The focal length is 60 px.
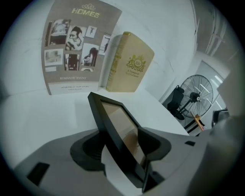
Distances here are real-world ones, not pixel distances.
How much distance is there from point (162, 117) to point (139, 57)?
11.40 inches

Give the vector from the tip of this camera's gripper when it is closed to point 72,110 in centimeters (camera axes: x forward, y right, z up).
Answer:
(0.9, -13.3, 2.2)

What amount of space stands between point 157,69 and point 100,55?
39.9 cm

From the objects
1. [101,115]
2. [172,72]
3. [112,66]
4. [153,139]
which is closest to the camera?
[153,139]

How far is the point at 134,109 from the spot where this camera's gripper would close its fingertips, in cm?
12.1

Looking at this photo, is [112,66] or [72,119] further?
[112,66]

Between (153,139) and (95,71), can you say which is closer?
(153,139)

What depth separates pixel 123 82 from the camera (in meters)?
0.234

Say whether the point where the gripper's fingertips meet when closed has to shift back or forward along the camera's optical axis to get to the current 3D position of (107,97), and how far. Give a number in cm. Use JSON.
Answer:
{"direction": "forward", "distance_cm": 10.2}

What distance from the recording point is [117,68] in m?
0.181

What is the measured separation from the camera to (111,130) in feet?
0.277

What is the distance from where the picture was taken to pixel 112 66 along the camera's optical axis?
0.183 metres

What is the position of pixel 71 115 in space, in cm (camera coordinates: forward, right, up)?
(10.8, -12.1, -4.1)

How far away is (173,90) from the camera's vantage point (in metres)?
1.399

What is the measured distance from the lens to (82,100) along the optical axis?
156 mm

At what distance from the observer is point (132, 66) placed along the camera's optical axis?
200 millimetres

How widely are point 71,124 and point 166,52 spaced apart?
603 mm

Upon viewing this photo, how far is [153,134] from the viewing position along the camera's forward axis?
0.069m

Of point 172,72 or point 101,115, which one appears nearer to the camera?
point 101,115

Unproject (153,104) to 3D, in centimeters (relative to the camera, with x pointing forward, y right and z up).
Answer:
(30.7, 17.7, -3.6)

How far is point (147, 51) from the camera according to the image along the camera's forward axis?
0.581 ft

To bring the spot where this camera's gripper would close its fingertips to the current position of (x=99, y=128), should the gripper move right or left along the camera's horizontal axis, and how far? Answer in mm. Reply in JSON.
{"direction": "left", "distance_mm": 45}

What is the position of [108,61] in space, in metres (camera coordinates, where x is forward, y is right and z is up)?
(0.185, -0.051, 0.135)

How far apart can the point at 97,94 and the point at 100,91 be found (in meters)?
0.110

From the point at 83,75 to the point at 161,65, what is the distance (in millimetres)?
511

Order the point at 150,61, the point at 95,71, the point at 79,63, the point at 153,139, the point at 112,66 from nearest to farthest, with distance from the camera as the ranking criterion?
1. the point at 153,139
2. the point at 79,63
3. the point at 95,71
4. the point at 112,66
5. the point at 150,61

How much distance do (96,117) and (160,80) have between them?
24.89 inches
